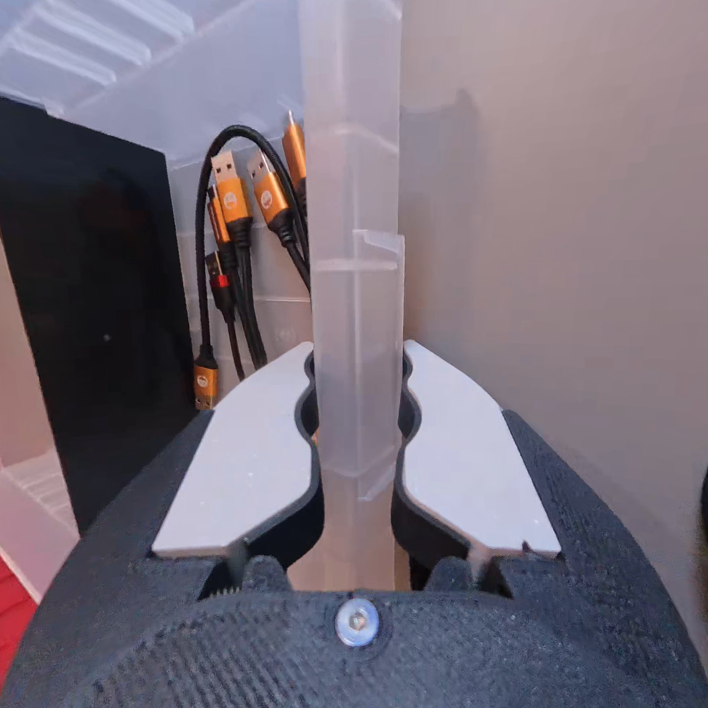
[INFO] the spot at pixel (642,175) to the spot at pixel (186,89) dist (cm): 15.1
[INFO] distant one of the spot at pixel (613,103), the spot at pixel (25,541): spot at pixel (25,541)
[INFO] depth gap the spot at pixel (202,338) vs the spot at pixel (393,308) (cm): 9.2
